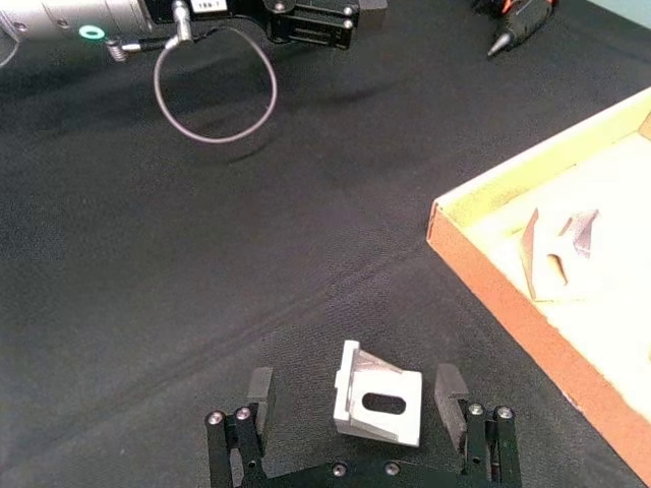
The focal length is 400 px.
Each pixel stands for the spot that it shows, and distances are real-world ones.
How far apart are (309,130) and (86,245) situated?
0.610 ft

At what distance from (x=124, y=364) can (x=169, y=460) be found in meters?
0.061

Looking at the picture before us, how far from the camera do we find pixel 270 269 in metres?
0.254

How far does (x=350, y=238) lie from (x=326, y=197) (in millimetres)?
39

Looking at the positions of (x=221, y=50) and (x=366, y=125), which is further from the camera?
(x=221, y=50)

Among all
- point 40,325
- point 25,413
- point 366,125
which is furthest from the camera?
point 366,125

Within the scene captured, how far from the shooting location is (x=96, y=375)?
0.222 meters

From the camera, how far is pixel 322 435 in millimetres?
198

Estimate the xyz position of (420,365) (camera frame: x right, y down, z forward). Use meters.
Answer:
(0.051, 0.065, 0.215)

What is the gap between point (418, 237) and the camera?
0.859 ft

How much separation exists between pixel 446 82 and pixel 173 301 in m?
0.290

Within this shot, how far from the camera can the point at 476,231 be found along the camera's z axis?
0.855ft

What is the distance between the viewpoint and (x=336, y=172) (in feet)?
0.983

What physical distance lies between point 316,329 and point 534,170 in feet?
0.575

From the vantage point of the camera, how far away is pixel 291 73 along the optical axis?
1.223 feet

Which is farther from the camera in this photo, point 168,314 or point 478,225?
point 478,225

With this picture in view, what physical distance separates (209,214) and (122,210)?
6.5 centimetres

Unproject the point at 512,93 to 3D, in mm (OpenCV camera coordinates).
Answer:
(161, -131, 342)

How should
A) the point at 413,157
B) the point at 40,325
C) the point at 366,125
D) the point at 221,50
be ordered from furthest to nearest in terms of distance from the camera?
the point at 221,50 → the point at 366,125 → the point at 413,157 → the point at 40,325

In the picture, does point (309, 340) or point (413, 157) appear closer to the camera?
point (309, 340)

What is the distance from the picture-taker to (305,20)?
9.54 inches

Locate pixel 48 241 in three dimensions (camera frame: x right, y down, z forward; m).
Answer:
(-0.194, -0.002, 0.278)

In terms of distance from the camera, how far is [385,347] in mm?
222
